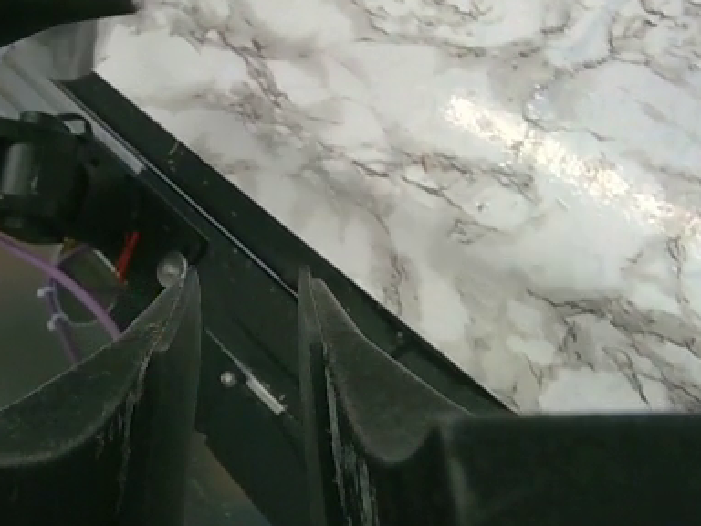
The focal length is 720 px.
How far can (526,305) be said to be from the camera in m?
0.43

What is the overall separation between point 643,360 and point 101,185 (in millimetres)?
391

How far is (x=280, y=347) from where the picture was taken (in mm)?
505

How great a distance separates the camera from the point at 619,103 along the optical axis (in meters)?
0.42

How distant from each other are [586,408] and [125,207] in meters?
0.37

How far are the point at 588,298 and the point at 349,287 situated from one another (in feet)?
0.50

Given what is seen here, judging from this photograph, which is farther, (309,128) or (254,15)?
(254,15)

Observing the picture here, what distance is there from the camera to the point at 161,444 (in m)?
0.10

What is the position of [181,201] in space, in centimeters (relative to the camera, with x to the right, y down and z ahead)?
(-13.9, -5.0, 57.7)

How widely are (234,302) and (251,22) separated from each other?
0.23 m

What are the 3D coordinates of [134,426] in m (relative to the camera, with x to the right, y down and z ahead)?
(-0.025, 0.019, 0.082)

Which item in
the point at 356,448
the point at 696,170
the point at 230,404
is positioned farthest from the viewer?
the point at 230,404

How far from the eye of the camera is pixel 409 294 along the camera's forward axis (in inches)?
18.31

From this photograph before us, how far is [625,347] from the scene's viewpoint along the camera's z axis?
40.1 cm

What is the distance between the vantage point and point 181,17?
0.61 m

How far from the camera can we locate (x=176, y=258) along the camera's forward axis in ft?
1.84

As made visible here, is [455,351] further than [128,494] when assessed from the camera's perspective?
Yes

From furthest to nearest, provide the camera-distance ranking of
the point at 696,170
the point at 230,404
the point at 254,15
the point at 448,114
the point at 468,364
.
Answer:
the point at 254,15
the point at 230,404
the point at 448,114
the point at 468,364
the point at 696,170

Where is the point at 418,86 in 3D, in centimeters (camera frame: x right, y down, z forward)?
(4.6, -12.0, 48.7)

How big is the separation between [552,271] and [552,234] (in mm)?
21

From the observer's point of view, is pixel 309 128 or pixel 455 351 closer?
pixel 455 351

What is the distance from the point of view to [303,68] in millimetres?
538

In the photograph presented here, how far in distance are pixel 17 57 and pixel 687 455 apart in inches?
32.32
